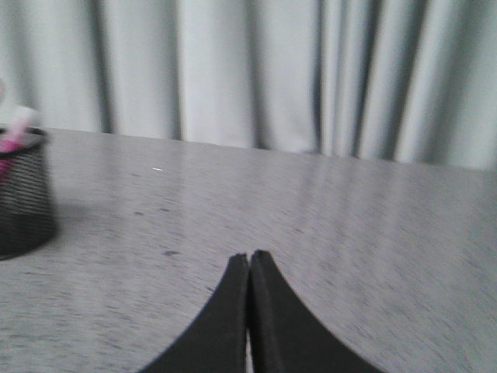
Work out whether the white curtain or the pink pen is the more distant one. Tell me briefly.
The white curtain.
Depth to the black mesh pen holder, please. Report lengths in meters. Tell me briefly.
Close to 0.343 m.
